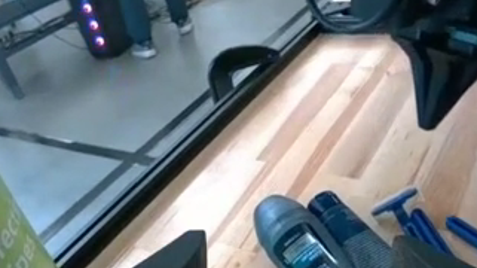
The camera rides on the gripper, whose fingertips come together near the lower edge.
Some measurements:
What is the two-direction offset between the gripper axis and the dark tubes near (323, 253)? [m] right: 0.033, then down: 0.103
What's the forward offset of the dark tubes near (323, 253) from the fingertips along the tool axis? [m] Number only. 0.192
